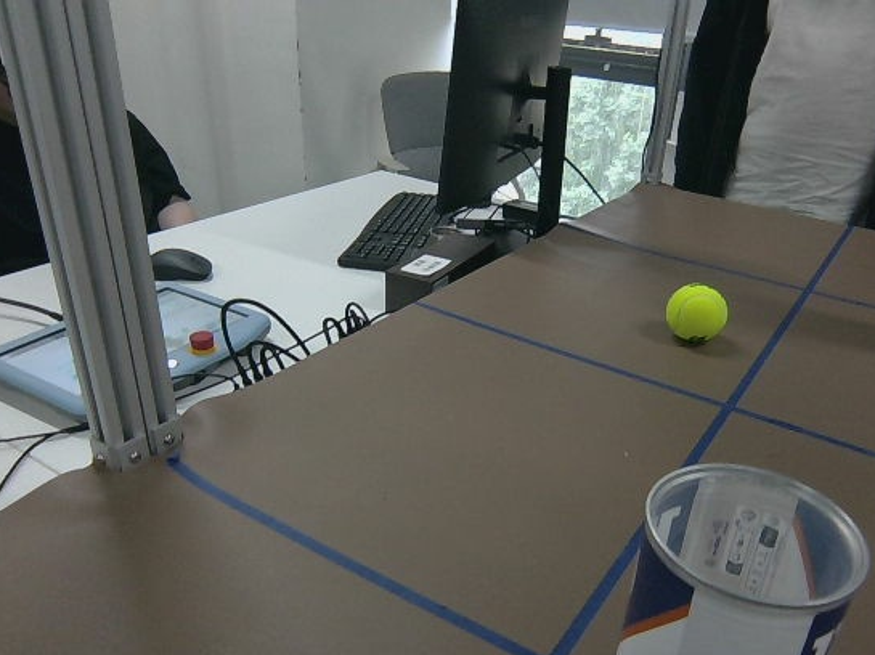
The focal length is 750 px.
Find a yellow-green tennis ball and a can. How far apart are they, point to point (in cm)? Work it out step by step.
Yellow-green tennis ball: pixel (697, 309), depth: about 85.7 cm
Can: pixel (750, 570), depth: about 30.2 cm
Offset in the image plane: about 21.6 cm
Depth offset = 85.7 - 30.2 = 55.5 cm
Total distance = sqrt(offset in the image plane^2 + depth offset^2) = sqrt(21.6^2 + 55.5^2) = 59.6 cm
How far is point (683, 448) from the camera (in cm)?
68.7
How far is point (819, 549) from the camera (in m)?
0.277
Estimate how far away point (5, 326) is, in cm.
101.0
